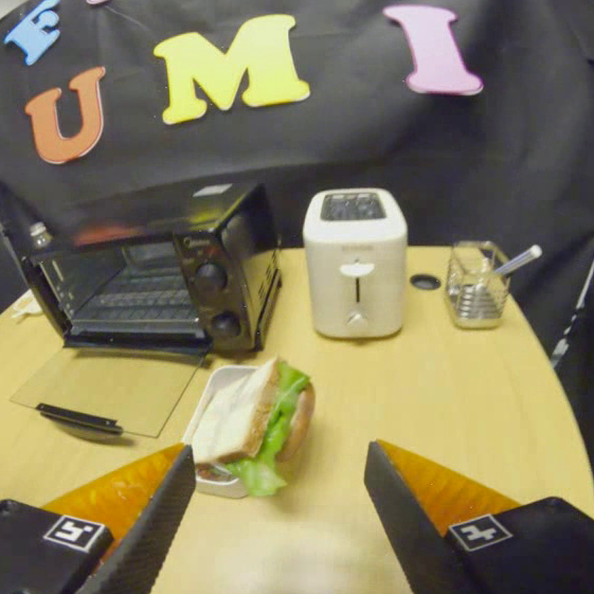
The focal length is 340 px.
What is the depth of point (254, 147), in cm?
66.0
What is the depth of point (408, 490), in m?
0.097
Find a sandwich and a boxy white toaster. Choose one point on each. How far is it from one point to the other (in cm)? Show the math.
Sandwich: at (277, 403), depth ≈ 23.5 cm
Boxy white toaster: at (362, 285), depth ≈ 38.4 cm
Difference across the image ≈ 15.2 cm
Depth difference = 38.4 - 23.5 = 14.9 cm
Total distance = sqrt(difference across the image^2 + depth difference^2) = sqrt(15.2^2 + 14.9^2) = 21.3 cm
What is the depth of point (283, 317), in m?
0.506
